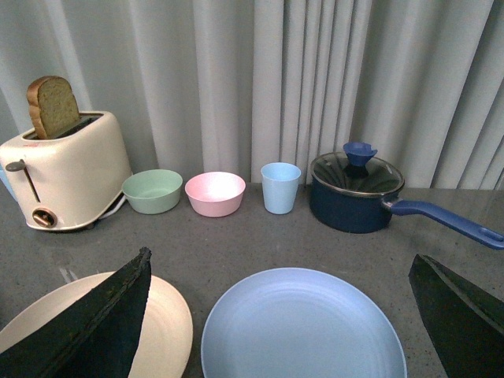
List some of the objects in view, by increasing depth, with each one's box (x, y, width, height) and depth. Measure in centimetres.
- beige plate: [0, 272, 193, 106]; 36.1 cm
- light blue plate: [201, 268, 206, 110]; 40.1 cm
- cream toaster: [0, 111, 132, 120]; 50.6 cm
- dark blue saucepan: [310, 143, 194, 107]; 52.8 cm
- bread slice: [27, 76, 53, 63]; 53.6 cm
- light blue cup: [261, 162, 40, 52]; 63.7 cm
- pink bowl: [185, 172, 61, 45]; 66.9 cm
- green bowl: [122, 169, 61, 45]; 67.6 cm

